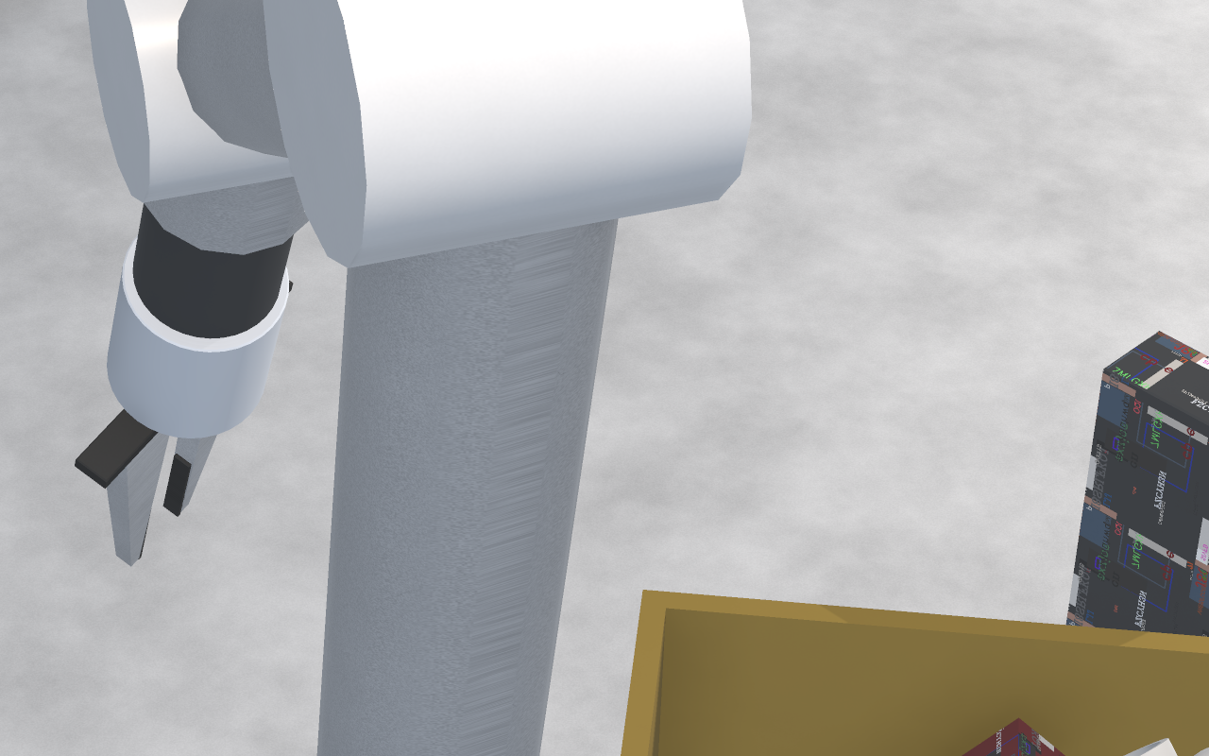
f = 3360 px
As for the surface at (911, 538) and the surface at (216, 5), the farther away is the surface at (911, 538).
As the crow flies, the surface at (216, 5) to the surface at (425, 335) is 0.2 meters.
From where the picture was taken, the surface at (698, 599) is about 1.3 meters away.
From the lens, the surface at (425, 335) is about 0.8 meters away.
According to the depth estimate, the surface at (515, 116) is 0.7 meters from the camera.
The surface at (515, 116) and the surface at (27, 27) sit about 1.3 meters from each other.
